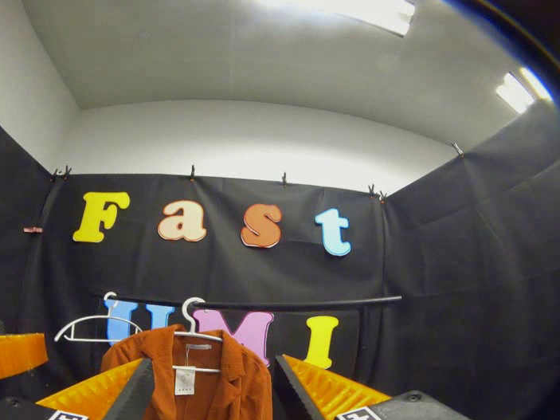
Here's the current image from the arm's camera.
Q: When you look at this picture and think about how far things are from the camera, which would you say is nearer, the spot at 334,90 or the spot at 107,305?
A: spot at 107,305
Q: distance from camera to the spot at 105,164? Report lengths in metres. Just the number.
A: 1.57
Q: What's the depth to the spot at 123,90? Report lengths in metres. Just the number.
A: 1.88
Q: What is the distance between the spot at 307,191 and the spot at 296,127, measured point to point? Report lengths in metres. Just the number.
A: 1.09
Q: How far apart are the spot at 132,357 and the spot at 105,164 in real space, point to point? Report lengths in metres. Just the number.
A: 1.73
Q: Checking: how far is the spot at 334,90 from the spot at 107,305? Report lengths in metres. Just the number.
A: 2.70
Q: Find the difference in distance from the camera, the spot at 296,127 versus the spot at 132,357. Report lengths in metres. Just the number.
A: 1.85
